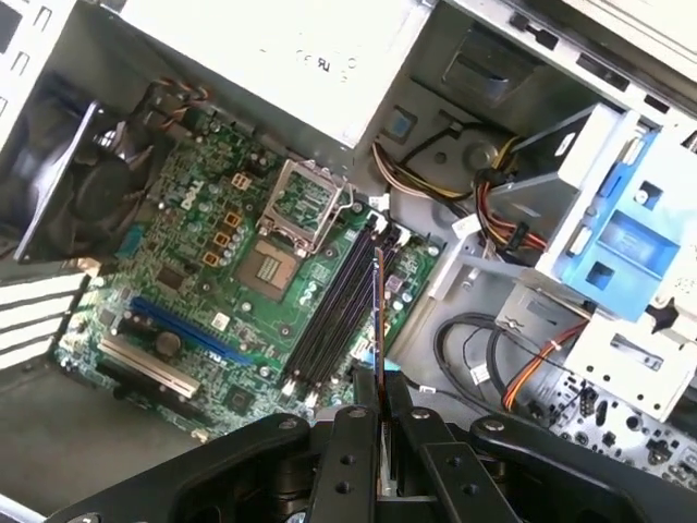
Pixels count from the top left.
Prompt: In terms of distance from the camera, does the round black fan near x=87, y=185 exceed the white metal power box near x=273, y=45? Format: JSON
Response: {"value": true}

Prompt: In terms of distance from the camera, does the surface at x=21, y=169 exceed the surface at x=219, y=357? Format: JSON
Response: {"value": false}

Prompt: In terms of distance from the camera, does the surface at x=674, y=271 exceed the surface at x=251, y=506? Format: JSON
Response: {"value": true}

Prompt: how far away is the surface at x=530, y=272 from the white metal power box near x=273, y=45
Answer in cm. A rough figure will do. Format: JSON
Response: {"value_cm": 17}

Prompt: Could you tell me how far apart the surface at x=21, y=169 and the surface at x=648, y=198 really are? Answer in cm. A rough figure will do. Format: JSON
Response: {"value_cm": 30}

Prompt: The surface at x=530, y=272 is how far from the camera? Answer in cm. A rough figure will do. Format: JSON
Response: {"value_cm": 22}

